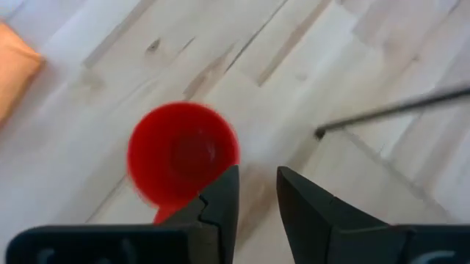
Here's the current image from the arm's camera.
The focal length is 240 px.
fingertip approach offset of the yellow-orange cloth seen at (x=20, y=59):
0.17 meters.
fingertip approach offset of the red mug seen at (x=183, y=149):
0.14 meters.
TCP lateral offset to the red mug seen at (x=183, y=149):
Left: 0.07 meters.
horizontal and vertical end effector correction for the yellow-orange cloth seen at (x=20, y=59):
Left: 0.24 meters, up: 0.05 meters.
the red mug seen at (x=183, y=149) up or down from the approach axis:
Down.
